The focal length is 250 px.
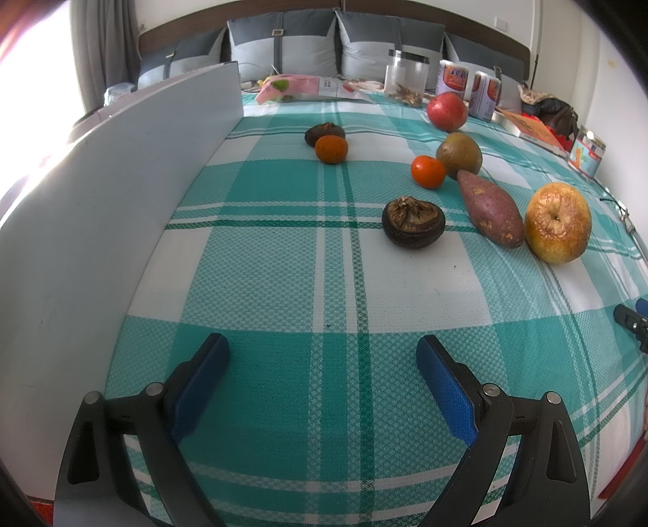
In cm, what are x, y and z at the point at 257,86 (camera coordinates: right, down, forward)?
(-28.8, -82.3, 89.0)

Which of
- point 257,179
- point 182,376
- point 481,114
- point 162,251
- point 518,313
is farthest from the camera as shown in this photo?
point 481,114

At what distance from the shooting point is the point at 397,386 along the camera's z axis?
10.1 cm

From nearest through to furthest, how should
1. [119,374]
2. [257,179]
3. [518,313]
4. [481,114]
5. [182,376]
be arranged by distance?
[182,376], [119,374], [518,313], [257,179], [481,114]

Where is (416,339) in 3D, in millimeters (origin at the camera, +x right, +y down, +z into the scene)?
(48, 36, 116)

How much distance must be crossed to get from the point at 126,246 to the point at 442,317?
0.193 meters

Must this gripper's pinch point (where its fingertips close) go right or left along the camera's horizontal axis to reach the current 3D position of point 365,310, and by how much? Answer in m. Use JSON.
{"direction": "right", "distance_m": 0.023}

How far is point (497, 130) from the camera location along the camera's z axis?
1.240 ft

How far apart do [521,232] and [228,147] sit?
0.993 feet

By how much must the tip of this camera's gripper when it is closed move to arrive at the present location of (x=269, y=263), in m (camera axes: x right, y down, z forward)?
(-0.031, -0.037, 0.016)

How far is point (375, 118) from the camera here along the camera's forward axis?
32.2 centimetres

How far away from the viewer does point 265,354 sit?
0.112 m

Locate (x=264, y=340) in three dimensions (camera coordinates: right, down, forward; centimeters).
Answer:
(-2.7, 3.5, 11.6)

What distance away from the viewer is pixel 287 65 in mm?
895

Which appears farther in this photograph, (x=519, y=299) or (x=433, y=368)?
(x=519, y=299)

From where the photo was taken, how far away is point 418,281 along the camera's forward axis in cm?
13.8

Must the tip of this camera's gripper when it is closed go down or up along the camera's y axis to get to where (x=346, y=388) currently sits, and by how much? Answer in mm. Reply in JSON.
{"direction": "down", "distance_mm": 19}

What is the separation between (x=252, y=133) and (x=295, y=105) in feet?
0.487

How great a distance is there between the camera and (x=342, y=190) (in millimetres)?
194

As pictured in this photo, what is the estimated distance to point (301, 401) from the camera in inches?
3.86

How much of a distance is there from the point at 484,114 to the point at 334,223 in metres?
0.534

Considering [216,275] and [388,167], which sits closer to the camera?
[216,275]

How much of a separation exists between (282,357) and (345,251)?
74 mm

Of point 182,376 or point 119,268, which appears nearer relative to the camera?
point 182,376

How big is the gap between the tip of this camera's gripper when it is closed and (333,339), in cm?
1.4

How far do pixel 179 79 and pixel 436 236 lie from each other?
1.361 ft

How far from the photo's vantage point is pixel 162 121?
141mm
